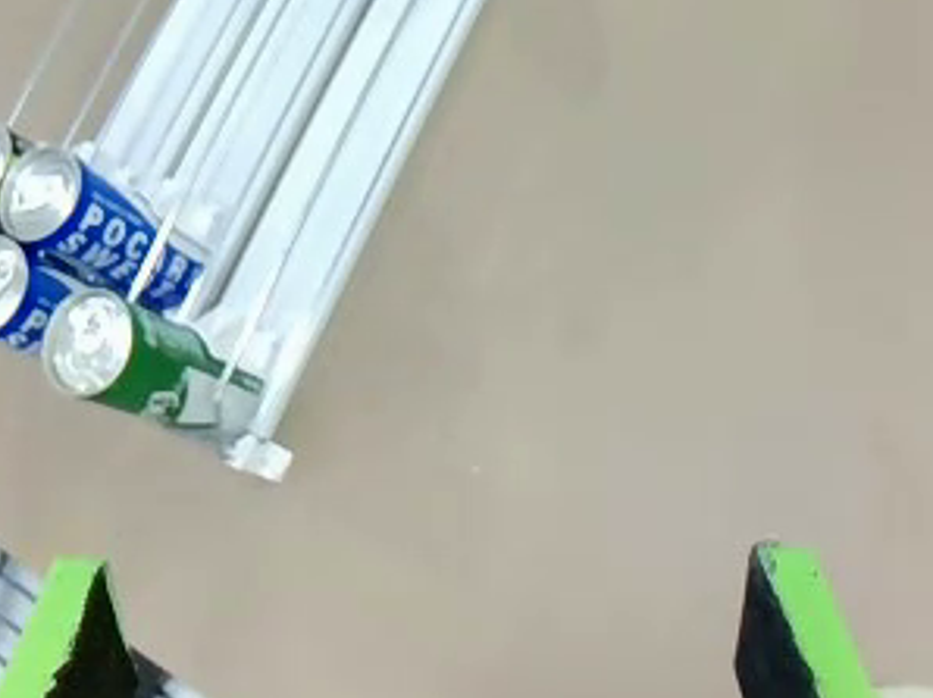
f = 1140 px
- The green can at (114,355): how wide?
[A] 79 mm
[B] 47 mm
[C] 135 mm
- B
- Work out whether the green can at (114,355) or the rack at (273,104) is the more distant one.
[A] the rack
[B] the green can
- A
